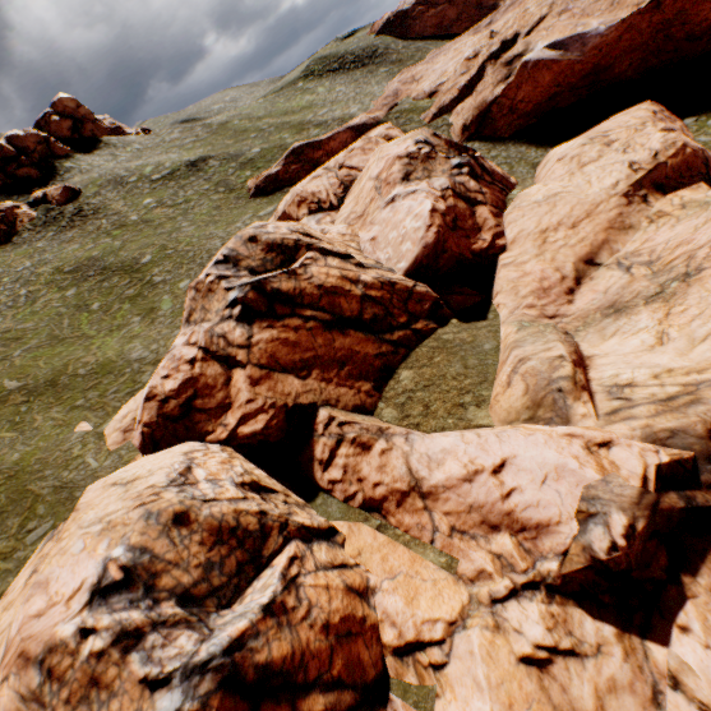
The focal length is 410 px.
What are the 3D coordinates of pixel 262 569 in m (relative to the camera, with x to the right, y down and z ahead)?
(-2.96, 6.82, 12.86)

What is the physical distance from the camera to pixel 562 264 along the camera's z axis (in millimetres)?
22158

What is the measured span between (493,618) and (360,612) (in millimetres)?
4175

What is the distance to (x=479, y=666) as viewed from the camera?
11.8 metres

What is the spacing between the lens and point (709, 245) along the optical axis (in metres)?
17.6

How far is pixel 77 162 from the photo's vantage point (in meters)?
55.0

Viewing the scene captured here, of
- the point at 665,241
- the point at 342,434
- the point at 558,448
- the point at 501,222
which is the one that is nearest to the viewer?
the point at 558,448

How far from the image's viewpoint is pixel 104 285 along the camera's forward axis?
35993 millimetres

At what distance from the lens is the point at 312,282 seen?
21.6 metres

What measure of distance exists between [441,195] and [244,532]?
22.6m

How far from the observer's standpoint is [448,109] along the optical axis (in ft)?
147

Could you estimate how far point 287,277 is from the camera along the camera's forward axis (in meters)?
21.3

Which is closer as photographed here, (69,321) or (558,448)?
(558,448)

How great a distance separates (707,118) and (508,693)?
40.8 metres

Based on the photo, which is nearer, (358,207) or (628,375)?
(628,375)

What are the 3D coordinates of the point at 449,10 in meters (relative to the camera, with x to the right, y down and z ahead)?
(15.84, -57.78, 69.46)

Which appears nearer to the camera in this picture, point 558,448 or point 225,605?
point 225,605

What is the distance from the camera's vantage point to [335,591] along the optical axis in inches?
516

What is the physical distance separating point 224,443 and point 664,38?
48.6 m

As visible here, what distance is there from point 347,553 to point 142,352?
66.7 ft

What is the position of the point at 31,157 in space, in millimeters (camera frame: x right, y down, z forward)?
(-42008, -25577, 53219)

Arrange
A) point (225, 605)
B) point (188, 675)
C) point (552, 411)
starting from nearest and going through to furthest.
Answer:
point (188, 675)
point (225, 605)
point (552, 411)

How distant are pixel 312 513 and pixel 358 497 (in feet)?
7.01
